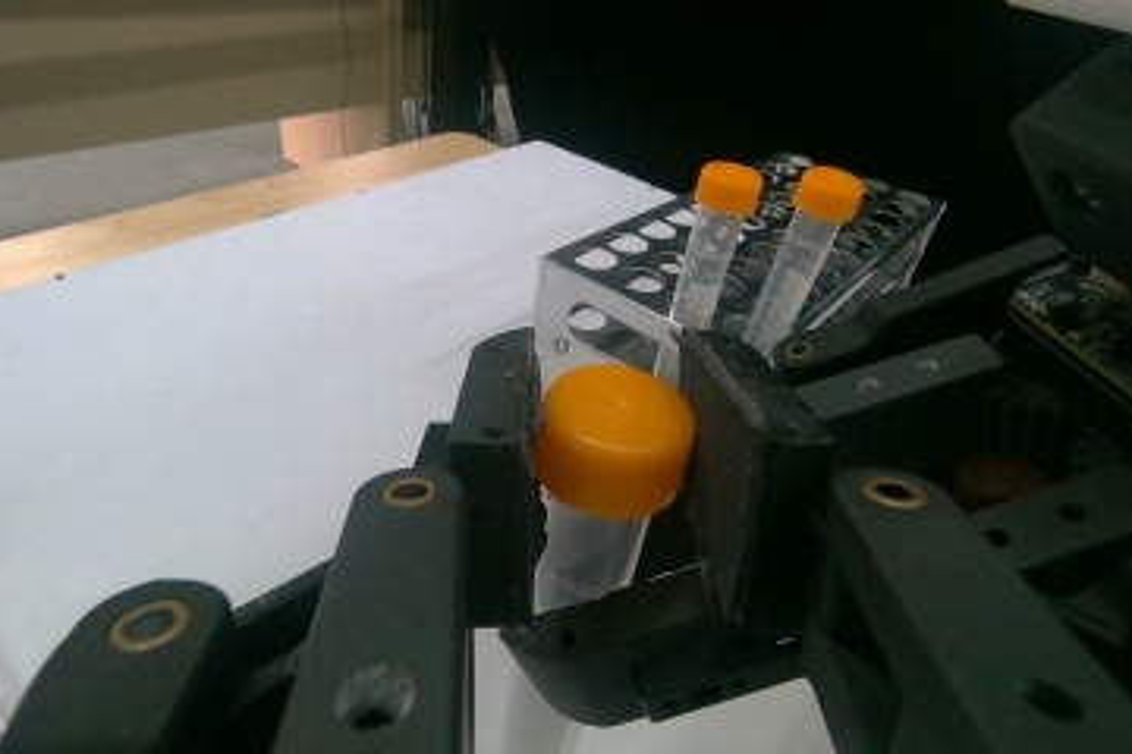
Give the depth of the orange cap located at (x=831, y=190) relative to the camera. 225 millimetres
Do you know how wide the orange cap located at (x=831, y=190) is? 22 millimetres
depth of the orange-capped tube located at (x=614, y=441) 94 millimetres
Taking depth into account, what's the distance between the orange cap located at (x=831, y=190) and the orange-capped tube located at (x=614, y=441)? 172 millimetres
